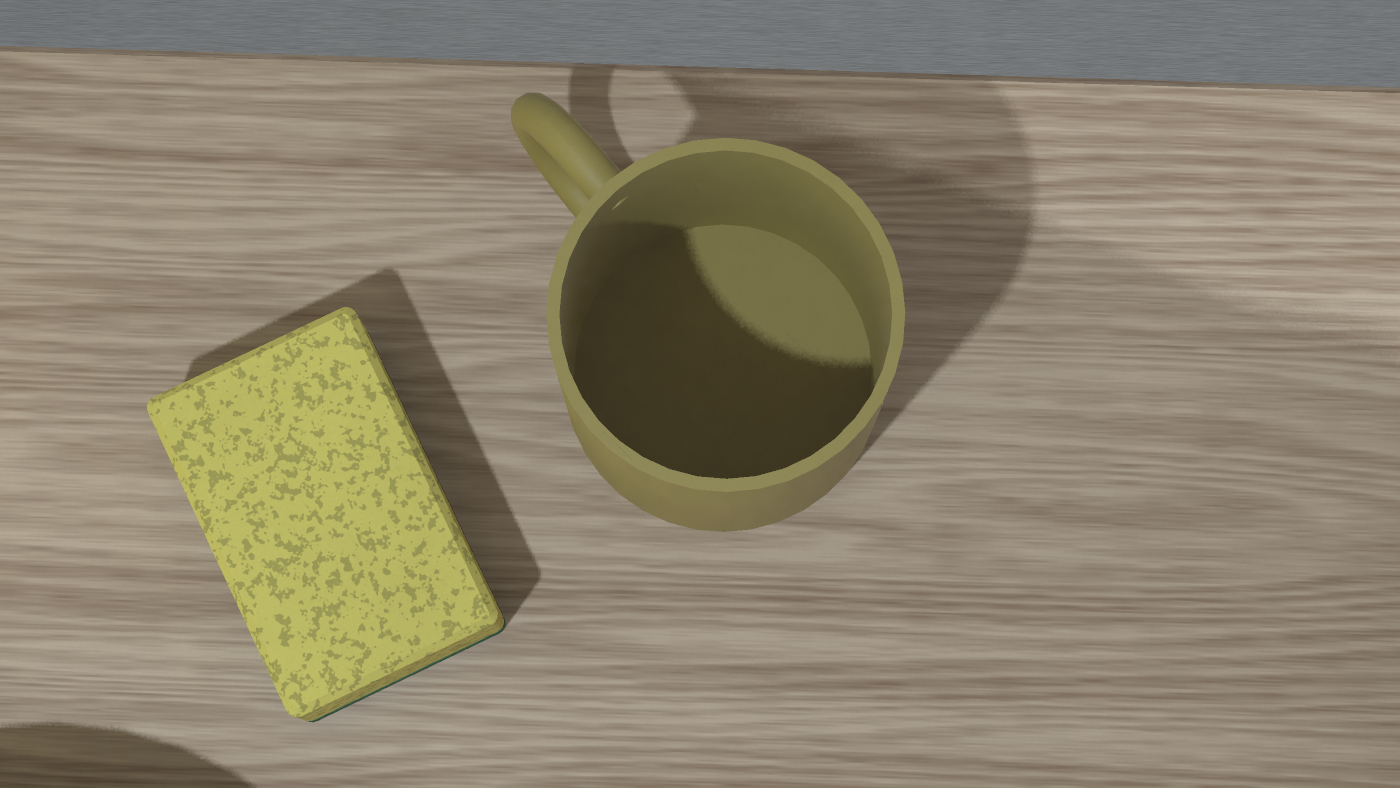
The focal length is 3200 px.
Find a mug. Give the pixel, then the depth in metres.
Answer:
[715,321], 0.822 metres

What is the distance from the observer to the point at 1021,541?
2.682 feet

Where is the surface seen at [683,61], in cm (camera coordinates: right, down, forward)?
(-0.8, -15.3, 146.8)

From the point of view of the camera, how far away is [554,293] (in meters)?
0.733

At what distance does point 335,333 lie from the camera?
790 millimetres

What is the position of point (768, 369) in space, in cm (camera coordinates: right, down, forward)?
(1.8, -0.6, 82.0)

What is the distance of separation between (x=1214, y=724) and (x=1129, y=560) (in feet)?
0.153

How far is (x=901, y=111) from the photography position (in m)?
0.833

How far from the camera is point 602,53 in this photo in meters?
1.468

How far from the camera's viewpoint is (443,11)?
1.471m

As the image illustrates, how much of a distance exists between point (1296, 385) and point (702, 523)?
0.158 metres

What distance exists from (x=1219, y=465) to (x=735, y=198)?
0.144m

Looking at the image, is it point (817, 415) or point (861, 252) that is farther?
point (817, 415)

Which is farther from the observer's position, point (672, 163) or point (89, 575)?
point (89, 575)

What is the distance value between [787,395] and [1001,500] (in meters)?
0.061

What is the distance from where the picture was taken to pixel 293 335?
0.791 m

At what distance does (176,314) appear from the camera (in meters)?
0.826

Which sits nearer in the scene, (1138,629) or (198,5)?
(1138,629)
